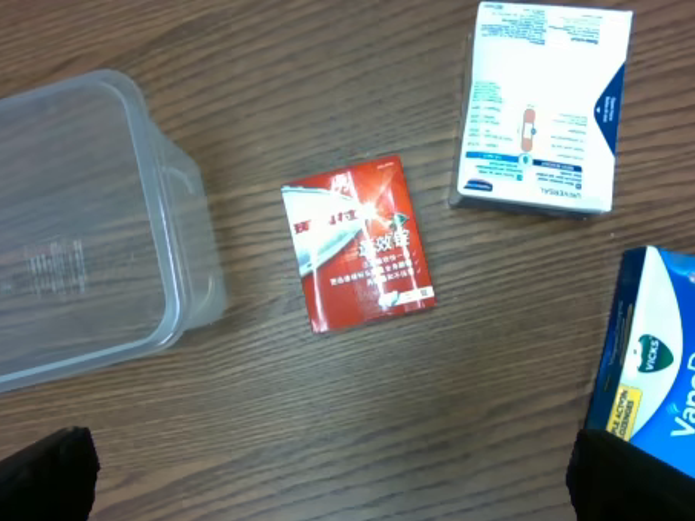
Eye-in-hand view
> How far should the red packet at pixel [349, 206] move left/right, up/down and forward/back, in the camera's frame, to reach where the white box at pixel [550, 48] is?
Right: 10.7 cm / up: 8.3 cm / back: 1.4 cm.
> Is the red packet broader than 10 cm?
No.
